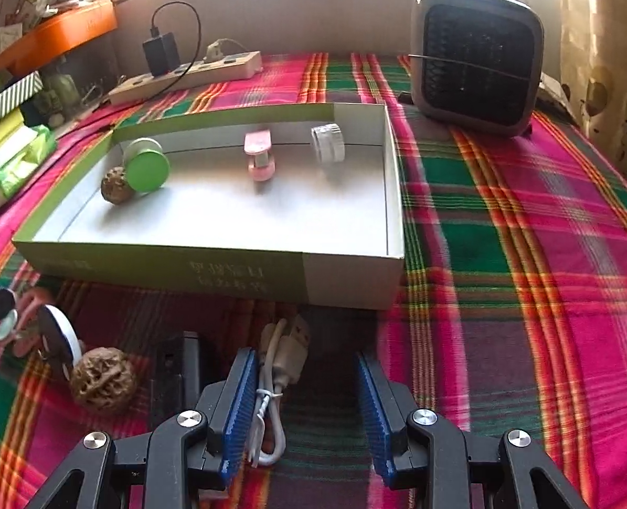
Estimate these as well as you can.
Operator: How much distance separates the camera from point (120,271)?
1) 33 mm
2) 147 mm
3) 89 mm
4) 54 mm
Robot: 2
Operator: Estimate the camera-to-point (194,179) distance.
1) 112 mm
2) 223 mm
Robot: 2
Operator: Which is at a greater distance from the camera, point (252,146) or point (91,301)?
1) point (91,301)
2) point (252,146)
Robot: 2
